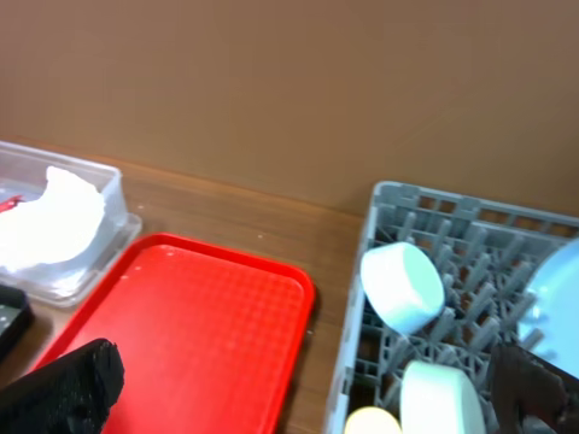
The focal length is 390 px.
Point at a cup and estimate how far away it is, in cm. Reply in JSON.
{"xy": [401, 282], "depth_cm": 45.5}
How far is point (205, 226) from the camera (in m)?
0.67
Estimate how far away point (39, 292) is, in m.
0.55
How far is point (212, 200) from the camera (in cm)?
71.8
